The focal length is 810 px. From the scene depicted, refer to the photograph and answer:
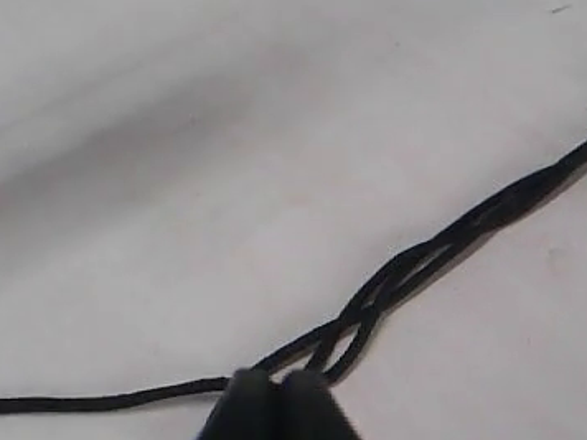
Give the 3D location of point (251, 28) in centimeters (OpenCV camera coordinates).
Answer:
(-3.1, -14.2, 60.3)

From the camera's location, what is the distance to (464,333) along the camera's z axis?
0.44 meters

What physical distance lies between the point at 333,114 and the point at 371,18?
0.365 ft

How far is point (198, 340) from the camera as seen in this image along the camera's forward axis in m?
0.43

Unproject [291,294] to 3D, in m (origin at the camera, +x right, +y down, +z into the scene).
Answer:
(-0.001, 0.041, 0.452)

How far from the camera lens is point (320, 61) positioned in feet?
1.91

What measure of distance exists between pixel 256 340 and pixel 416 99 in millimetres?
222

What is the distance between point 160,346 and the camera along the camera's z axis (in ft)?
1.39

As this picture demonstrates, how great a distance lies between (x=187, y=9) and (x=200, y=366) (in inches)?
12.13

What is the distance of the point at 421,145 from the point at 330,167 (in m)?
0.06

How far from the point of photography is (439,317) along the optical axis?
44.9 centimetres

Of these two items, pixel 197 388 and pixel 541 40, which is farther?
pixel 541 40

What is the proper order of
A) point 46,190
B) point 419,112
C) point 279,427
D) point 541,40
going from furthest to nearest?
point 541,40 → point 419,112 → point 46,190 → point 279,427

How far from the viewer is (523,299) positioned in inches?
18.12

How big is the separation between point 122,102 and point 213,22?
0.352ft

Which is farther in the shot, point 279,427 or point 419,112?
point 419,112

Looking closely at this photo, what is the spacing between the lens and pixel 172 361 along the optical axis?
0.42 m

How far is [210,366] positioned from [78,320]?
0.253ft

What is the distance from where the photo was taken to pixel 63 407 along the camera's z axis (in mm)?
397

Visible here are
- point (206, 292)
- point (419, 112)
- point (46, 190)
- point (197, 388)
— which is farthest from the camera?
point (419, 112)

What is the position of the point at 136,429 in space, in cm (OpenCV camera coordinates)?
(-7.7, 10.2, 39.4)

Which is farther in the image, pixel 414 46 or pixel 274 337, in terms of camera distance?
pixel 414 46

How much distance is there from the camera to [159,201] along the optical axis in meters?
0.49
